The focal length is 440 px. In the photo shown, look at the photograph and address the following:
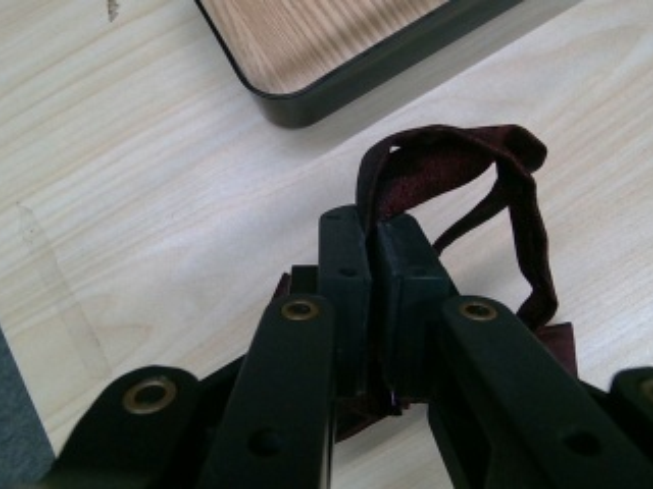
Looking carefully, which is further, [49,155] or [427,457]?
[49,155]

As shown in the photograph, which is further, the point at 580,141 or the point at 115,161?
the point at 115,161

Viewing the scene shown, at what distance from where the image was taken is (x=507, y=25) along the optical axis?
19.0cm

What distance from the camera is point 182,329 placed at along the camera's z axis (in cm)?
18.5

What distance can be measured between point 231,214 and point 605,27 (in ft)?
0.586

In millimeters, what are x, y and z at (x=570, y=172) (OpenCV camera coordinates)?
(100, -30, 178)

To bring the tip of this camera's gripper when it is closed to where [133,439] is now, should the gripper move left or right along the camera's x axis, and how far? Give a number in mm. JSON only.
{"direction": "left", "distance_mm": 36}

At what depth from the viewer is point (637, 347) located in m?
0.165

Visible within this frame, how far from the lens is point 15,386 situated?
2.767 ft

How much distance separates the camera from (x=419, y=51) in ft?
0.602

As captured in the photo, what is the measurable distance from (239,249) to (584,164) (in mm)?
147

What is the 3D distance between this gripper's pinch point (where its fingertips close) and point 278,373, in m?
0.055

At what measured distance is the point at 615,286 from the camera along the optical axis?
0.170 meters

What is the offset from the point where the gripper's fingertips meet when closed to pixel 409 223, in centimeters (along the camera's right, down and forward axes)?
(0.9, -0.7, 0.1)

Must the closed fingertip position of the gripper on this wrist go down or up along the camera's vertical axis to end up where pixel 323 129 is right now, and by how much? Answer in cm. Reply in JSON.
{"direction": "up", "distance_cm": 5.2}

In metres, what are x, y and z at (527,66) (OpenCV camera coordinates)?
(0.086, -0.076, 0.187)

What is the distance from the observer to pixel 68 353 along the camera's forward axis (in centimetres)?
18.9

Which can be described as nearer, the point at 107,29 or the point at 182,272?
the point at 182,272

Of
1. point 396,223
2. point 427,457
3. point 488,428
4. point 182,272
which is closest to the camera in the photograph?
point 488,428

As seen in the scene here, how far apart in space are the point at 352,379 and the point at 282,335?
0.93 inches

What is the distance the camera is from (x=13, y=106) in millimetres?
211

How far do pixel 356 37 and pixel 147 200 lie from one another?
0.375ft

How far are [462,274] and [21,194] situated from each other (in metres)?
0.198

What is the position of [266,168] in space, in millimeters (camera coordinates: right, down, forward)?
(-26, -33, 192)

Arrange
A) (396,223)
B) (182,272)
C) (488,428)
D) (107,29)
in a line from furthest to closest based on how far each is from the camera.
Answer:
(107,29) → (182,272) → (396,223) → (488,428)

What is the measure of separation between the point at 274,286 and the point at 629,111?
0.164m

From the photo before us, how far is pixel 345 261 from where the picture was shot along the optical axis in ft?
0.302
